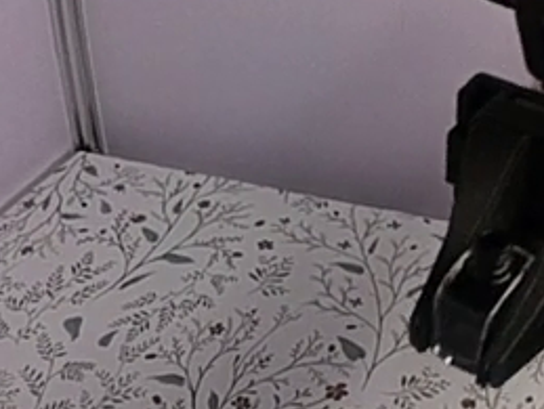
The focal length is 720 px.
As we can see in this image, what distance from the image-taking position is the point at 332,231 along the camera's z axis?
73.4 cm

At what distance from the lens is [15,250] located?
0.735 m

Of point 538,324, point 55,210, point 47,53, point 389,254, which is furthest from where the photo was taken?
point 47,53

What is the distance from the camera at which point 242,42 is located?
31.51 inches

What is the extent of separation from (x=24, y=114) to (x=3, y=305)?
0.279 metres

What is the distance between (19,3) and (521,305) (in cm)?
75.0

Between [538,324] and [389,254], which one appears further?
[389,254]

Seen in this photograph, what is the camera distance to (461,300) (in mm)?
210

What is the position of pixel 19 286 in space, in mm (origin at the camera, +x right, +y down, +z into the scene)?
(-252, 80, 685)

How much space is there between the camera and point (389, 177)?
809 millimetres

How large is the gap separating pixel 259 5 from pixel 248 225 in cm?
23.9

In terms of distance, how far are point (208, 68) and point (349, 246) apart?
0.282m

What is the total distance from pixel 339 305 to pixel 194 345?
135 mm

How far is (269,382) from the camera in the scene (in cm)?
56.4

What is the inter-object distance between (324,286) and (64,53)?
0.470 m

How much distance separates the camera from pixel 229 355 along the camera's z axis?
0.595m

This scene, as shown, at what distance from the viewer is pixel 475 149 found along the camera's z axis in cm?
24.2

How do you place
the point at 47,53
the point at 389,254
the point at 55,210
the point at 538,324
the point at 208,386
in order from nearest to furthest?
the point at 538,324 → the point at 208,386 → the point at 389,254 → the point at 55,210 → the point at 47,53

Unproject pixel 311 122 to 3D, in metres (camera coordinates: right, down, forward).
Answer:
(0.045, -0.093, 0.815)

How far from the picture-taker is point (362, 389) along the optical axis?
1.814 ft

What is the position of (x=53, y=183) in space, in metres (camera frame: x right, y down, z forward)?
(-0.265, -0.024, 0.844)

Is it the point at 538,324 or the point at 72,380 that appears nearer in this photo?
the point at 538,324

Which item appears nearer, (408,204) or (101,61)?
(408,204)
